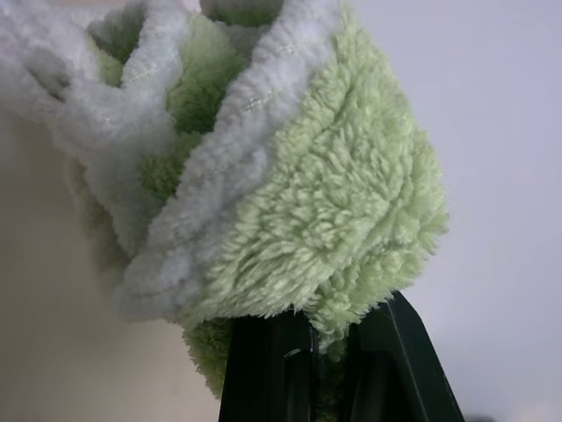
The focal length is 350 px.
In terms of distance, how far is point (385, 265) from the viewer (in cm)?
6.2

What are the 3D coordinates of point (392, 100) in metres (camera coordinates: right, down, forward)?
(0.020, -0.020, 0.063)

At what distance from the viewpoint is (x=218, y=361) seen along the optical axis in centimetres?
6.9

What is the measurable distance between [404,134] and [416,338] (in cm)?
3.7

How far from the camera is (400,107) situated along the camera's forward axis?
0.207ft

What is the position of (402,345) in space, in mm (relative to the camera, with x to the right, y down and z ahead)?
(21, 23, 59)

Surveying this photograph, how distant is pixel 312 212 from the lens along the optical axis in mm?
56

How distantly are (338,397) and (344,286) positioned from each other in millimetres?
24

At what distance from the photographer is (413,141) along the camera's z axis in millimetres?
63

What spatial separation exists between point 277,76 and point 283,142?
0.44 inches

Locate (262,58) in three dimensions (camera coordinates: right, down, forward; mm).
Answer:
(-3, -25, 57)

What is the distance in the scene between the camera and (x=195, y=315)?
0.060 meters

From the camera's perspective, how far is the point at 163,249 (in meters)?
0.059

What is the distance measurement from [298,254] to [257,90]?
27mm

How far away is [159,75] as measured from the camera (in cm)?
6.5

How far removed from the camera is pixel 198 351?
71 mm

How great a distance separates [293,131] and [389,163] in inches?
0.71

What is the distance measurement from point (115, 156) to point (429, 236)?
60 mm
